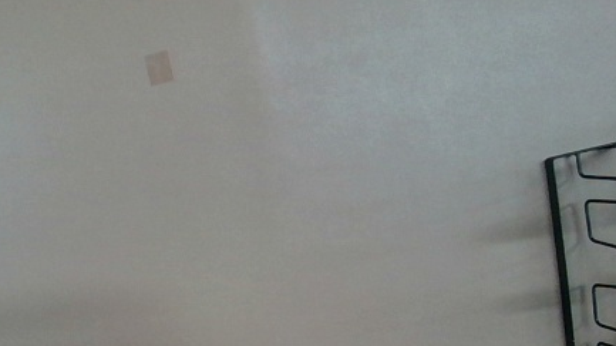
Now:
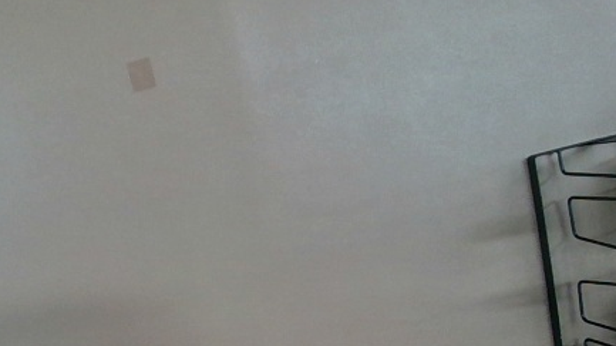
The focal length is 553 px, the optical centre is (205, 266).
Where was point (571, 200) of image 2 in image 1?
[588, 203]
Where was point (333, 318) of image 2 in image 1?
[346, 317]
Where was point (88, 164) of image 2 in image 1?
[104, 157]
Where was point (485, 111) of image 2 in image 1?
[504, 112]
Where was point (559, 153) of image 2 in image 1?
[578, 155]
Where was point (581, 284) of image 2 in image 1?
[595, 287]
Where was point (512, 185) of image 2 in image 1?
[529, 187]
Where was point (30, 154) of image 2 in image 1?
[45, 146]
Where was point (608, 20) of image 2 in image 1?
out of view
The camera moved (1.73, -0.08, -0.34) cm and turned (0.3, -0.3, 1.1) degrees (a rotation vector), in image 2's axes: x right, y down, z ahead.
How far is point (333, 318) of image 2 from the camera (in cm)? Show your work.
Same point in image 1: (346, 317)
Lens distortion: small
With the camera's turn undone = (346, 317) rotated by (-0.3, 0.3, -1.1) degrees = (350, 317)
Shift in x = 350 − 333 = 17 px
Pixels from centre = 350 − 205 = 145 px
Depth = (focal length × move right − pixels from centre × move ahead) / shift = (553 × 1.73 − 145 × (-0.34)) / 17 = (956.69 − (-49.3)) / 17 = 1005.99 / 17 = 59.2 cm
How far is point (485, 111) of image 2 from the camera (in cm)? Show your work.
Same point in image 1: (504, 112)
Lens distortion: small
With the camera's turn undone = (504, 112) rotated by (-0.3, 0.3, -1.1) degrees = (504, 109)
Shift in x = 504 − 485 = 19 px
Pixels from centre = 504 − 205 = 299 px
Depth = (focal length × move right − pixels from centre × move ahead) / shift = (553 × 1.73 − 299 × (-0.34)) / 19 = (956.69 − (-101.66)) / 19 = 1058.35 / 19 = 55.7 cm
